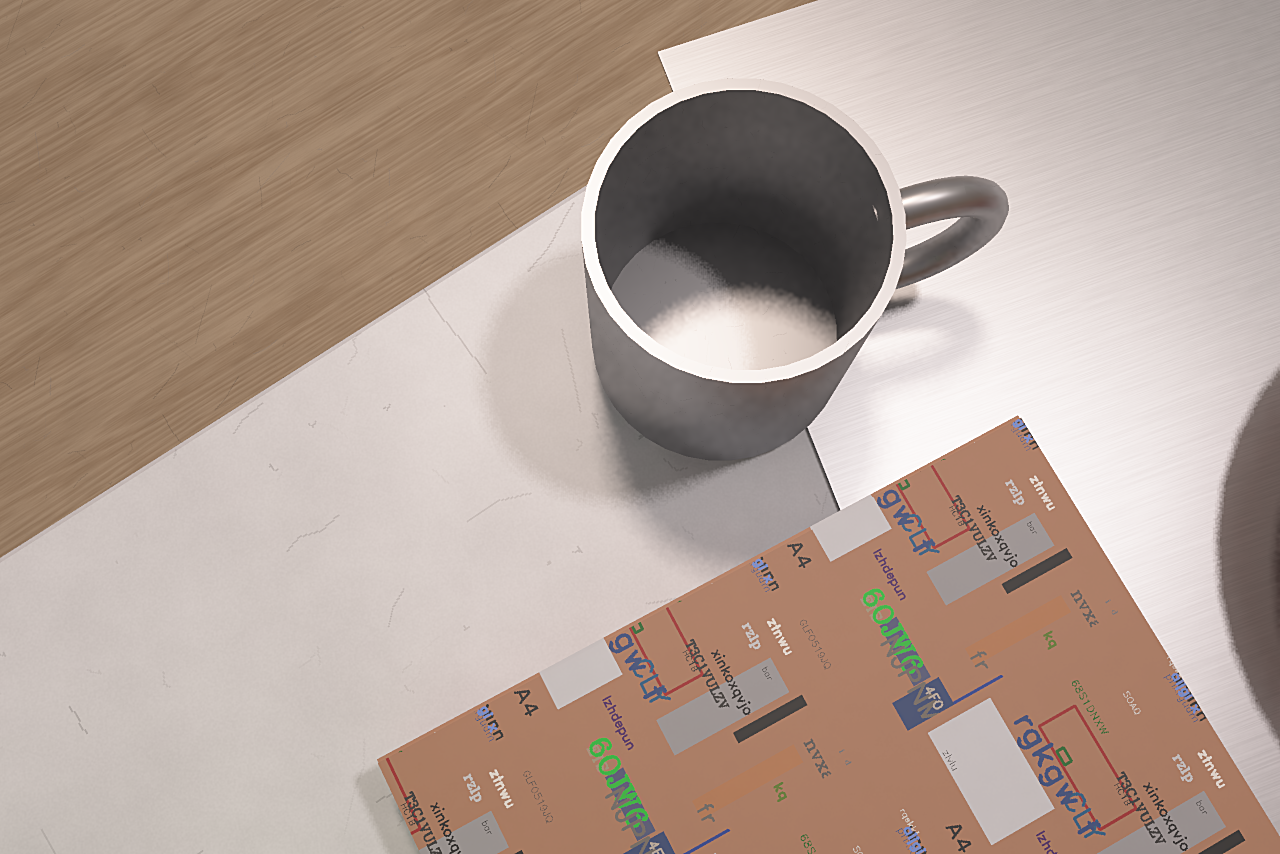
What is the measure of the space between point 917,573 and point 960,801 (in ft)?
0.188

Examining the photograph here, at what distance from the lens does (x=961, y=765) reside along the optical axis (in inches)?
12.51

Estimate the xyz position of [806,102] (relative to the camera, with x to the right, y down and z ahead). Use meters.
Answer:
(0.039, -0.076, 0.297)

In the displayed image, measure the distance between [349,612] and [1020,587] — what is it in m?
0.182

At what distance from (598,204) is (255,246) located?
0.800 metres

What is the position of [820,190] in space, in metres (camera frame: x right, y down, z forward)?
(0.047, -0.062, 0.331)

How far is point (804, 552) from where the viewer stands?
1.082ft

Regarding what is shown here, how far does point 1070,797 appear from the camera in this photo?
31.6 cm

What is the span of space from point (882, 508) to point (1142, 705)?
0.267 feet

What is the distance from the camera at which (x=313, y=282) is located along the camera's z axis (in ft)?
3.356

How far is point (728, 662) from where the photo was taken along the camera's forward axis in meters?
0.323

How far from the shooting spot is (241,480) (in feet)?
1.192

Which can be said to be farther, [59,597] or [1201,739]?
[59,597]

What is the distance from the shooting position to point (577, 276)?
0.378m

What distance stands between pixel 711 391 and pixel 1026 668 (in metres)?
0.113

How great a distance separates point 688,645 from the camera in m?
0.324

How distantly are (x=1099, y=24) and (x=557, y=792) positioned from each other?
284 millimetres

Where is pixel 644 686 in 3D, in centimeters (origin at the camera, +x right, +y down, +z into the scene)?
(0.1, 6.6, 32.2)

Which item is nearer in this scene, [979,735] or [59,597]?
[979,735]

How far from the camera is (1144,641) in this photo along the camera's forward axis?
325 millimetres
